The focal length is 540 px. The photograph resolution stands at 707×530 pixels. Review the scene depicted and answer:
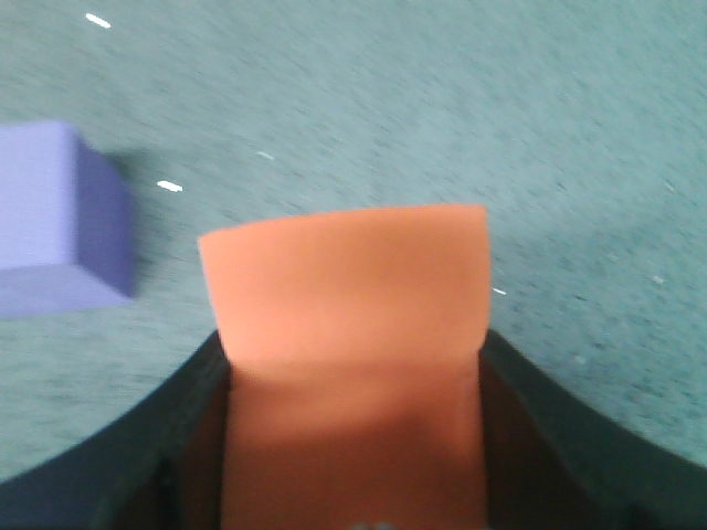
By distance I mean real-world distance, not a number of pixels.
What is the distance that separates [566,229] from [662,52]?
125 millimetres

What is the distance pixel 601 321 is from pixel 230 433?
20.1 centimetres

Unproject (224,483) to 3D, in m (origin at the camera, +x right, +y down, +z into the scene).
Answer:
(-0.023, 0.043, 0.097)

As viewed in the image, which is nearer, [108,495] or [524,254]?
[108,495]

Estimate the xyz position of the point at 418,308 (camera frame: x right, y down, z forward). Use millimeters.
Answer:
(12, 13, 101)

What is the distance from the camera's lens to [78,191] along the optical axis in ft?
0.71

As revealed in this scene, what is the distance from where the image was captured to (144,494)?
0.07 metres

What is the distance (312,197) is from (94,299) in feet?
0.36

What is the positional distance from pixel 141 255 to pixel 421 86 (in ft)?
0.55

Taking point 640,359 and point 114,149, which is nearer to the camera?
point 640,359

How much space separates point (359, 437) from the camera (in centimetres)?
9.9

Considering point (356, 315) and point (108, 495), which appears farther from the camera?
point (356, 315)

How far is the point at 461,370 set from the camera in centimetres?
10.2

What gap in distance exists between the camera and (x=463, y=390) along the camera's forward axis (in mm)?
101

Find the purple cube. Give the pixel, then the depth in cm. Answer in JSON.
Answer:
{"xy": [62, 221], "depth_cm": 20.2}

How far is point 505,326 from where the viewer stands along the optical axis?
24.8 centimetres

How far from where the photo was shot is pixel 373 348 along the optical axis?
0.10m

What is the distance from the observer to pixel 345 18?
0.31m
